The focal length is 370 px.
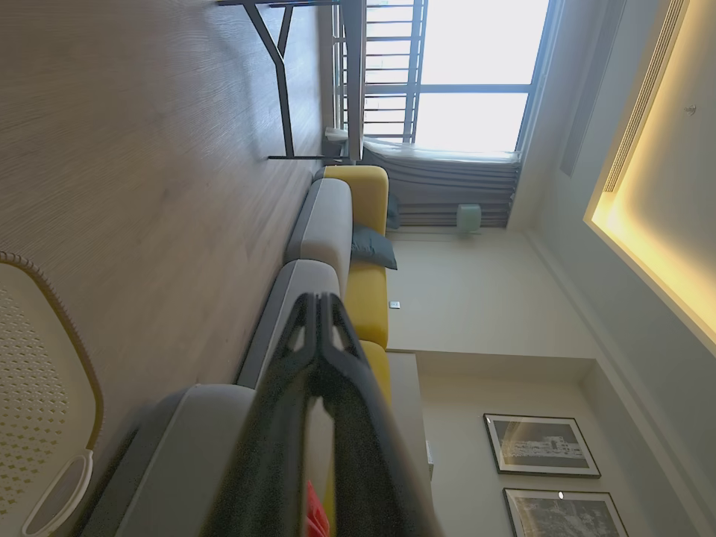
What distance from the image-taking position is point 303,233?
2.08 metres

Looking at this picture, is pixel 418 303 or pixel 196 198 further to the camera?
pixel 418 303

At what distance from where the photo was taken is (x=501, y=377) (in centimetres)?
262.5

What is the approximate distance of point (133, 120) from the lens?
2.364 feet

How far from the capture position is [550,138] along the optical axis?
3.18m

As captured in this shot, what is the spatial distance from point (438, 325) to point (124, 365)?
230.2cm

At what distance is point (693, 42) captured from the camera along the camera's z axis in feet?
6.28

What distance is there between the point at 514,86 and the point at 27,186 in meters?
3.64

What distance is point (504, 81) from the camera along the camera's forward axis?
3217 mm

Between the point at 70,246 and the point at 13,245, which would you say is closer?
the point at 13,245

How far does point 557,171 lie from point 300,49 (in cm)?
242.0

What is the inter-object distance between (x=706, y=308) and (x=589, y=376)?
0.81 meters

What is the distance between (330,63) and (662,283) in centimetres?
283.6

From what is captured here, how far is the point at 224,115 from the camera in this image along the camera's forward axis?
1176 millimetres

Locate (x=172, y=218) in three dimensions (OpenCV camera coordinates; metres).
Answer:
(-0.476, -0.128, 0.894)

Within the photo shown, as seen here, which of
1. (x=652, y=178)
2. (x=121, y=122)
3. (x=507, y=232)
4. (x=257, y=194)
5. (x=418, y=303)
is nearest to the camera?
(x=121, y=122)

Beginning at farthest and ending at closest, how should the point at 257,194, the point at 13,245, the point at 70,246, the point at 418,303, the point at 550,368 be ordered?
the point at 418,303 > the point at 550,368 > the point at 257,194 > the point at 70,246 > the point at 13,245

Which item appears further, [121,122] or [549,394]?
[549,394]

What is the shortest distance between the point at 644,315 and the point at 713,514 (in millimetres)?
1015

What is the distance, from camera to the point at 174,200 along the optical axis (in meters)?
0.90

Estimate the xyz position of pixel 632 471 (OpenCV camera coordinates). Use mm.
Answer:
(1492, 1110, 2068)

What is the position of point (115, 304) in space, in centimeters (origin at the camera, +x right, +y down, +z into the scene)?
(-48.7, 7.3, 69.2)

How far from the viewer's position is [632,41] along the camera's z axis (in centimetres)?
234.9
